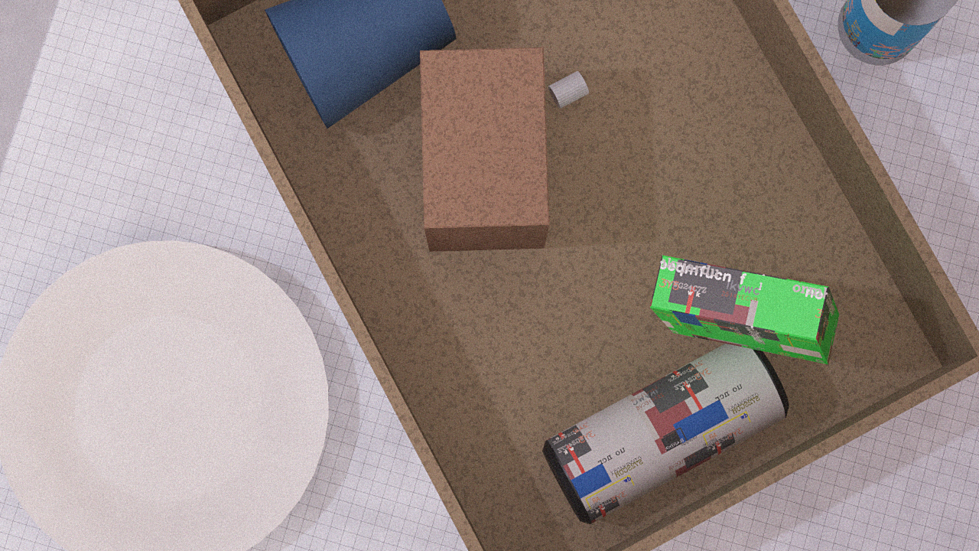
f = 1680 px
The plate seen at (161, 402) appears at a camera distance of 97.7 cm.
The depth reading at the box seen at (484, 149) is 90.8 cm.
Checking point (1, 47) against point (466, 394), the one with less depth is point (466, 394).
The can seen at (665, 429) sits 92.4 cm from the camera.
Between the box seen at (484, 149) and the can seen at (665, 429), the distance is 18.3 cm.
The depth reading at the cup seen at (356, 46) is 93.5 cm.
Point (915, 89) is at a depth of 100.6 cm.
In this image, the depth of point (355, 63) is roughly 93.7 cm.
